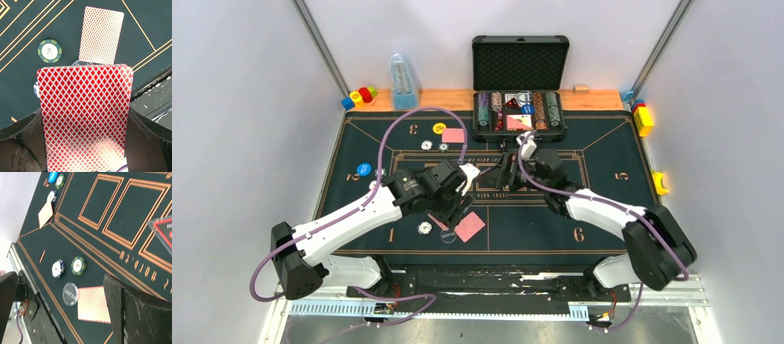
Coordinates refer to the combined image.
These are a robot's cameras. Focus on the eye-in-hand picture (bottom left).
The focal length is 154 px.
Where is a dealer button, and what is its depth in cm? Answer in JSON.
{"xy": [70, 293], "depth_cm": 35.4}
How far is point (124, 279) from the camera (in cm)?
25.7
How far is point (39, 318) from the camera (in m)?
0.445
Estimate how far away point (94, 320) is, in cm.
29.2
